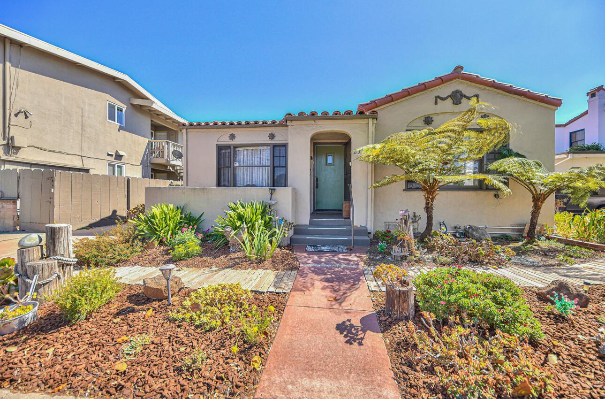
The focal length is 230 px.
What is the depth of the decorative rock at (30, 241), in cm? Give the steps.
Endpoints: (17, 244), (42, 239)
True span: about 35.0 cm
Apparent span = sqrt((42 - 17)^2 + (244 - 239)^2) = 25 px
Distance from the camera = focal length * true span / apparent span = 230 * 35.0 / 25 = 322.0 cm
